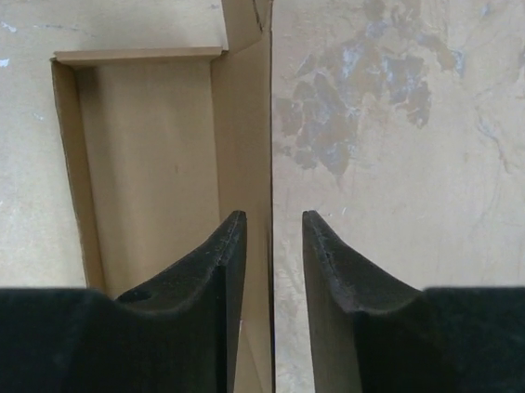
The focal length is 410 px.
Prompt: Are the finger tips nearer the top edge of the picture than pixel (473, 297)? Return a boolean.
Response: true

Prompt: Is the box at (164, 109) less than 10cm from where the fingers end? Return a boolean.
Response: false

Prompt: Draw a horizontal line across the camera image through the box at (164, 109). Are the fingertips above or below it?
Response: below

